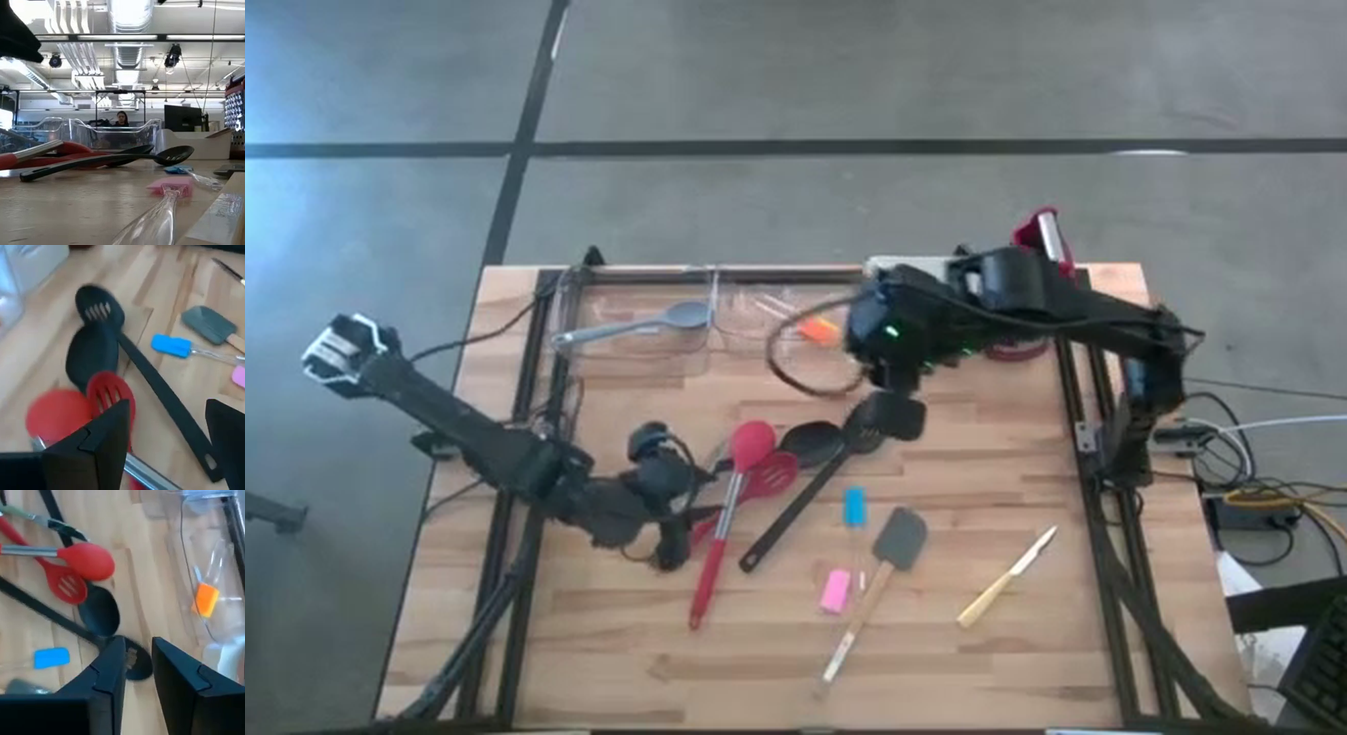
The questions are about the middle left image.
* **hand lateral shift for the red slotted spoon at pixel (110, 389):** left: 60 millimetres
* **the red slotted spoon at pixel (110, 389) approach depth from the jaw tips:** 159 millimetres
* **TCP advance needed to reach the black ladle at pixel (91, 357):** 194 millimetres
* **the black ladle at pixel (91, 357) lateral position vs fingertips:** left: 90 millimetres
